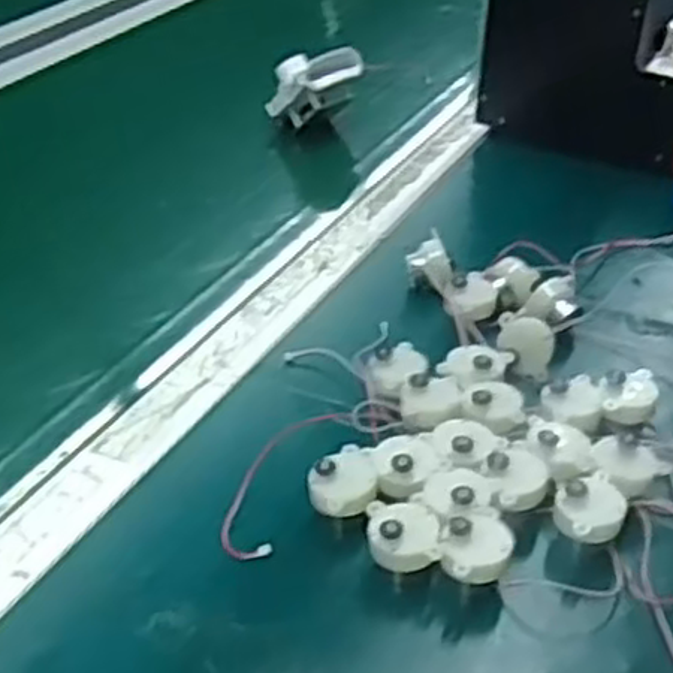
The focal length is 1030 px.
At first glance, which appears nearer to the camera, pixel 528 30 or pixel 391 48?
pixel 528 30

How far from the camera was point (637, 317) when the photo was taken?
65.5cm

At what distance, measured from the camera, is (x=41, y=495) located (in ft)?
1.684

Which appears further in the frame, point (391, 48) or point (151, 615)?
point (391, 48)

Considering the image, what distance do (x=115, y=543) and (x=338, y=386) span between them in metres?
0.168

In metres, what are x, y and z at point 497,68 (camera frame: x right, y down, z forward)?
(0.132, -0.219, 0.864)

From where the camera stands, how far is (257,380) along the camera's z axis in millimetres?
598

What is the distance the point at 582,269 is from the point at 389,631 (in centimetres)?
33.2

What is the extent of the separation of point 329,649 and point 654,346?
0.311 metres

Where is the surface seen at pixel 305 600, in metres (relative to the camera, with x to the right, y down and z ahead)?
(-0.014, 0.120, 0.462)

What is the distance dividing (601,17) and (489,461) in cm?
44.3

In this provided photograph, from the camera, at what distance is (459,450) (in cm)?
49.8

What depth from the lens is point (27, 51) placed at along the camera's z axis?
113.0 centimetres

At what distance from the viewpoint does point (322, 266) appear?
70.1cm

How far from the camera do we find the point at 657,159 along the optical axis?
0.807 metres

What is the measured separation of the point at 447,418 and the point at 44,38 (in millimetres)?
801

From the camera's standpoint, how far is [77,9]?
1189 millimetres

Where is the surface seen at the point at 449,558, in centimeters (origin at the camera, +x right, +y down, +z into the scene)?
(5.0, 9.7, 44.5)

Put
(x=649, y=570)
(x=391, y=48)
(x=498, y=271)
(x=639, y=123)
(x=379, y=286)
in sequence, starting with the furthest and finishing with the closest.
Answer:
(x=391, y=48)
(x=639, y=123)
(x=379, y=286)
(x=498, y=271)
(x=649, y=570)

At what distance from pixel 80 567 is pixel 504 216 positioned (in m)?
0.514

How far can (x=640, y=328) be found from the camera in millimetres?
651

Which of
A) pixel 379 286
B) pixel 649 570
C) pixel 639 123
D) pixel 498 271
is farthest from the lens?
pixel 639 123

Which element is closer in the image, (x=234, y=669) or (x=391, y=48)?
(x=234, y=669)
